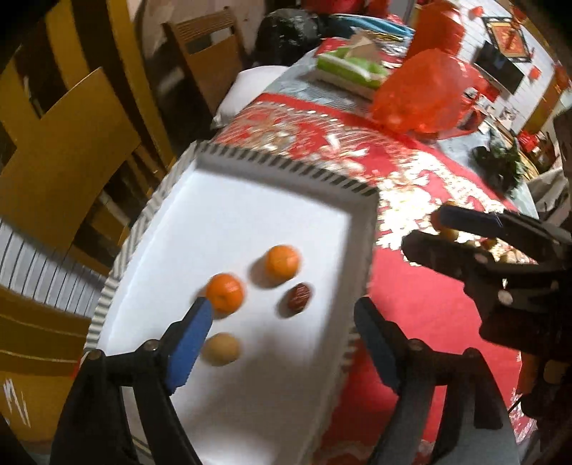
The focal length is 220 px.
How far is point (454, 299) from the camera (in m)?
0.20
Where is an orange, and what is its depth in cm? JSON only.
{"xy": [226, 292], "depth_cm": 16.6}
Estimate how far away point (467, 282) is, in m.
0.07
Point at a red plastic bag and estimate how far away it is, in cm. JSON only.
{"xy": [422, 97], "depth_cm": 24.5}
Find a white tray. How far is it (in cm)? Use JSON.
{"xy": [250, 215], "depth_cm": 22.9}
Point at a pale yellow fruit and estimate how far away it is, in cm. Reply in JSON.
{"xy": [221, 349], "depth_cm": 15.3}
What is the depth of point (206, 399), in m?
0.15
